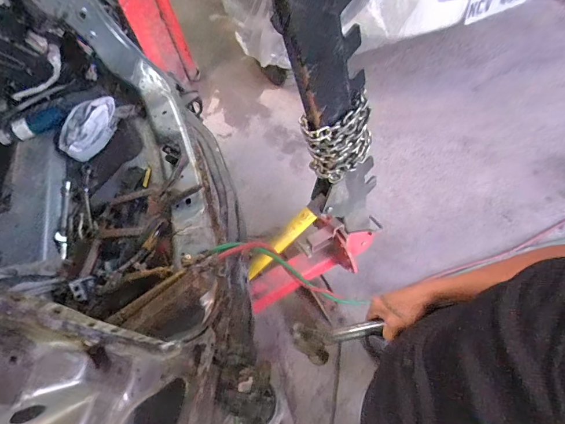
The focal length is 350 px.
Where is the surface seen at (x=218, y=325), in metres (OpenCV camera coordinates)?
(-0.133, 0.237, 0.723)

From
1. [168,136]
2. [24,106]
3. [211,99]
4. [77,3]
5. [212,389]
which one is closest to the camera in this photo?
[212,389]

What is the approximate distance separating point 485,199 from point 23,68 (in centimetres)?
202.9

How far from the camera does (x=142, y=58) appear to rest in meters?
1.234

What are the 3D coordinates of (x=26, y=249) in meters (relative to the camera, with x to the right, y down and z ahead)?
(-0.719, 0.106, 0.974)

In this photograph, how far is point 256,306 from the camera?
4.604 feet

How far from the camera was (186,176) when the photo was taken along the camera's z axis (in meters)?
0.924

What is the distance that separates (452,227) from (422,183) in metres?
0.282

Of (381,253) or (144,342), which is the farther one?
(381,253)

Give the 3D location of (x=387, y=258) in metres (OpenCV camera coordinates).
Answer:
(0.471, 0.209, 1.554)

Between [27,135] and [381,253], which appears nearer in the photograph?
[27,135]

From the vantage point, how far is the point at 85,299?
79.7 cm

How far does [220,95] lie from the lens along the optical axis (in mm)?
2320

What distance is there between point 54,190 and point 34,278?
0.322 meters

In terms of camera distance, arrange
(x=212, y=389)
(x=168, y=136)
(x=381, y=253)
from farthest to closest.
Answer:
(x=381, y=253) > (x=168, y=136) > (x=212, y=389)

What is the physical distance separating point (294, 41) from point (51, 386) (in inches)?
27.69

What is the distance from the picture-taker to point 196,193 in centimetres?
88.1

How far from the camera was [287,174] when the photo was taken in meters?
1.938

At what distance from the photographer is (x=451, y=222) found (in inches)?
65.65

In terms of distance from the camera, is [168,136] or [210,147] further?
[210,147]

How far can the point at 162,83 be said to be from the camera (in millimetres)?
1183

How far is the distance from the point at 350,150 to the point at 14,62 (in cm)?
117.3

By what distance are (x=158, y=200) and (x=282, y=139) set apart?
123.6 centimetres
